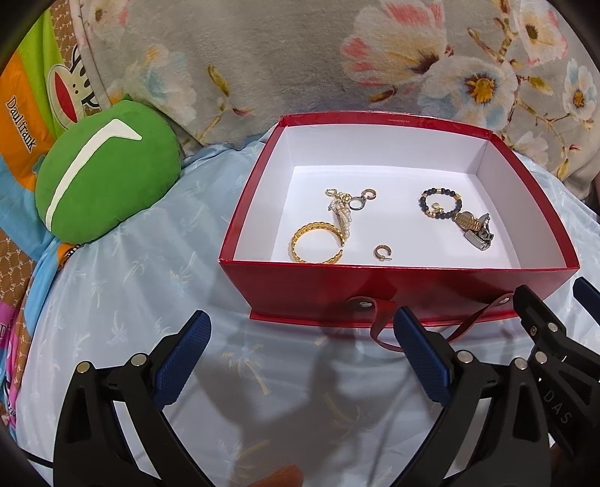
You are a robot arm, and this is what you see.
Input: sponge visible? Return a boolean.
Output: false
